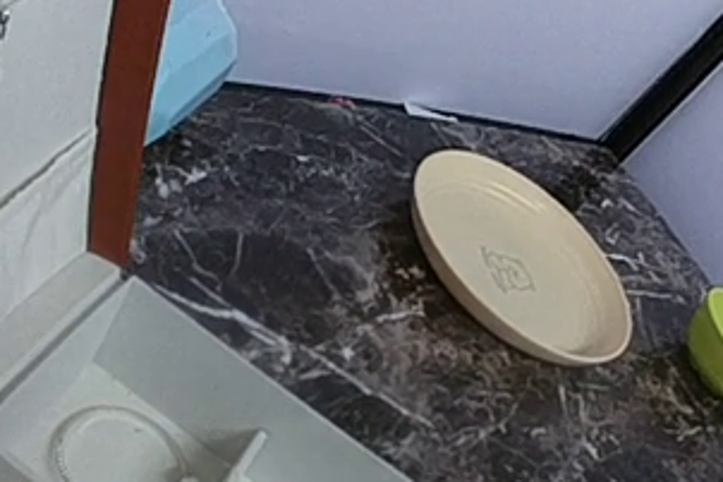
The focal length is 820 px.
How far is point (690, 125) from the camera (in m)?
0.940
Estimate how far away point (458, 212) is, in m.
0.602
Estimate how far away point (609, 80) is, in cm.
87.0
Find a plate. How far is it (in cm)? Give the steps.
Location: (511, 252)
Endpoints: (421, 164), (614, 358)
Apparent size = √((614 − 421)² + (358 − 164)²) = 274 px
Real size ≈ 19.6 cm
Distance = focal length × real size ÷ apparent size = 820 × 19.6 ÷ 274 = 58.7 cm
